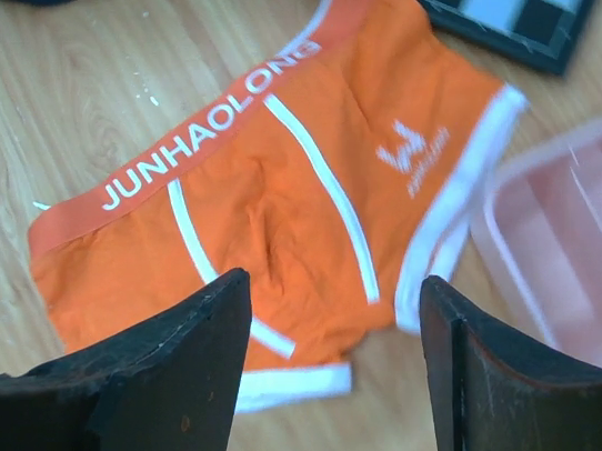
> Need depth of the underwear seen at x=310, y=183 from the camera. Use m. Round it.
0.34 metres
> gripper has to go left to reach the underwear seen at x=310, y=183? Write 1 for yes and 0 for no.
1
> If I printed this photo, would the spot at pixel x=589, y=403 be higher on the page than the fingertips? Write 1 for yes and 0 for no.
0
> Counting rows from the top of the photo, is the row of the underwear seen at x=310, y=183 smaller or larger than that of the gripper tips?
smaller
